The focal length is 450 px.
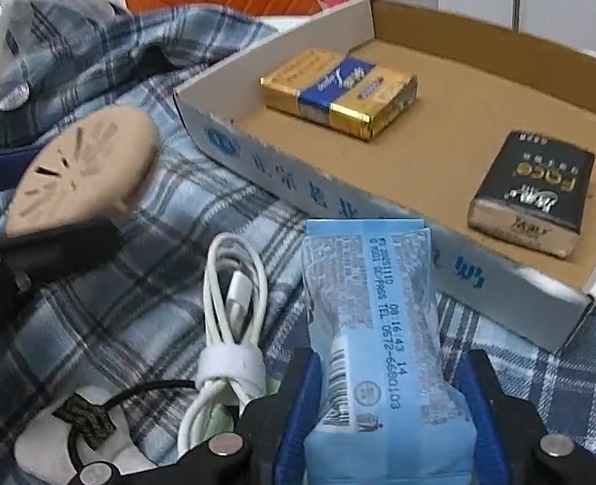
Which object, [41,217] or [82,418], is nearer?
[82,418]

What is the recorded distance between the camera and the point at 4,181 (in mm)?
180

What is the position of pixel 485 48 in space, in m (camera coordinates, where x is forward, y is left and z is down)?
(0.269, -0.125, -0.138)

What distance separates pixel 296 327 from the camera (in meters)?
0.175

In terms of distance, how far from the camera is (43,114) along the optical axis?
30.9 cm

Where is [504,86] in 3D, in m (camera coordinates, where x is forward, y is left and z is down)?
(0.266, -0.137, -0.108)

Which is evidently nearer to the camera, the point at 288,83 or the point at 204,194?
the point at 204,194

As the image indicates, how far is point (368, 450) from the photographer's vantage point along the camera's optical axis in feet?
0.299

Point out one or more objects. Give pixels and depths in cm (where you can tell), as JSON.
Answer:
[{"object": "coiled white cable", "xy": [235, 314]}, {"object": "light blue tissue pack", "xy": [379, 335], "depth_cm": 10.8}, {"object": "black pack", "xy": [534, 194], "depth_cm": 17.0}, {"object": "gold-and-blue pack", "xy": [339, 93], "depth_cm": 25.6}]

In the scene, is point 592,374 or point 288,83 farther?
point 288,83

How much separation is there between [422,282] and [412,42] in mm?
261

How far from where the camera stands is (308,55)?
0.957 feet

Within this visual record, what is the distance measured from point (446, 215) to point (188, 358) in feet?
0.434

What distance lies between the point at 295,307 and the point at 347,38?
0.770ft

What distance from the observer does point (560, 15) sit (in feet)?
3.286

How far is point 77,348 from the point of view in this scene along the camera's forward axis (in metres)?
0.189

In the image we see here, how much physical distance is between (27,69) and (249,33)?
184 mm

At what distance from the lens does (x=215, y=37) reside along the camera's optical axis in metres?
0.325
